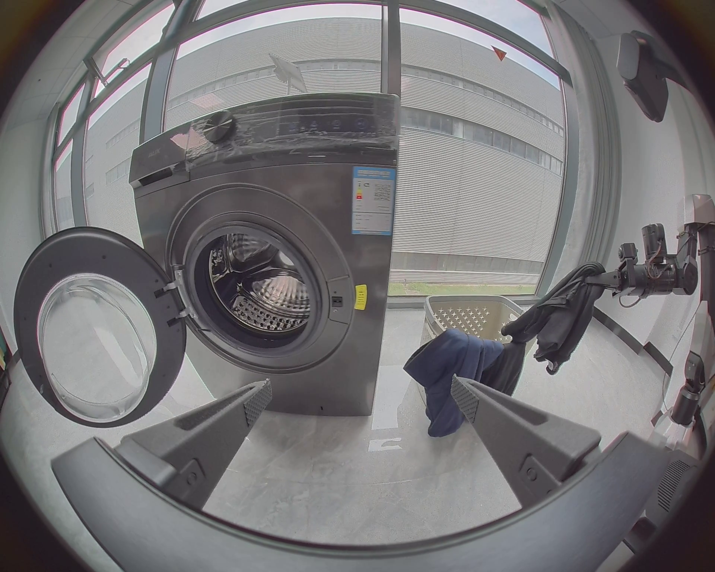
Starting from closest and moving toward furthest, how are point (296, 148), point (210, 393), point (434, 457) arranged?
point (296, 148)
point (434, 457)
point (210, 393)

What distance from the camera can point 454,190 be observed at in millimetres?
1001

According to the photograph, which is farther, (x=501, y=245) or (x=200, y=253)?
(x=501, y=245)

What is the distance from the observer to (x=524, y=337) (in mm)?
445

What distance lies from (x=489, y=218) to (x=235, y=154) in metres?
1.375

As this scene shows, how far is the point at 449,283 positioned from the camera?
4.217 ft

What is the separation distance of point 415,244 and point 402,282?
260 millimetres

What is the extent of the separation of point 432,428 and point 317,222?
0.633 m

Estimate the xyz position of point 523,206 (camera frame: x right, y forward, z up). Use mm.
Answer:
(1177, 1035, 562)

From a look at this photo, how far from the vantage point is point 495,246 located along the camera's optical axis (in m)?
1.169

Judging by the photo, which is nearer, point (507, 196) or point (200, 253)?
point (200, 253)

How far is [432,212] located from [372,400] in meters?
1.029

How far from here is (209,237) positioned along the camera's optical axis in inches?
12.51

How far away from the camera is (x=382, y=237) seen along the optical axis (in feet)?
1.065

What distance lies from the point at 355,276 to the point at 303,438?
0.561m

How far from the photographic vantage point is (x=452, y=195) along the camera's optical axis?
1.013 m

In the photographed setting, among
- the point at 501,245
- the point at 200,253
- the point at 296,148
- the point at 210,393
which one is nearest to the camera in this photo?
the point at 296,148

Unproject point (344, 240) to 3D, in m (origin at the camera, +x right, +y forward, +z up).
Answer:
(-0.021, 0.326, 0.079)

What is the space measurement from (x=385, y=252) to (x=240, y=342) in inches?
16.58

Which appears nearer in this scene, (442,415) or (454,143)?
(442,415)

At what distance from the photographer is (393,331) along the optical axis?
104.7 cm

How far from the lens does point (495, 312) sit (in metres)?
0.687

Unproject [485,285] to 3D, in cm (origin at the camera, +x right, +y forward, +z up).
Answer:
(98.9, 131.5, 0.4)
